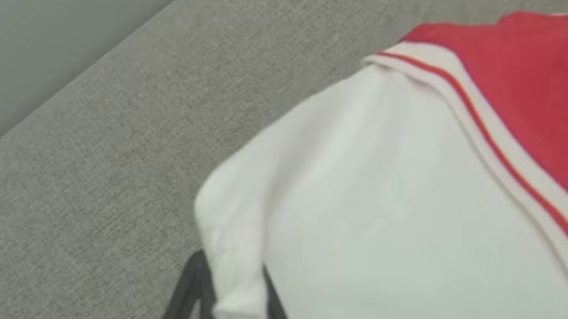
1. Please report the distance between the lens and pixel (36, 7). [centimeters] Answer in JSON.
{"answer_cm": 45.1}
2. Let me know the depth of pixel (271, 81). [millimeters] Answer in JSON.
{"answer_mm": 248}
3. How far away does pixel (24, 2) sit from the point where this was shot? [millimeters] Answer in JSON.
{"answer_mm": 440}
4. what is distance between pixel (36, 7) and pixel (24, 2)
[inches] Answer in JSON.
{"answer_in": 0.5}
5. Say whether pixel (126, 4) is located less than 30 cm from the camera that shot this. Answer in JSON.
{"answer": false}
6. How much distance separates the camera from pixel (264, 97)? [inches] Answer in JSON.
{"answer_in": 9.6}
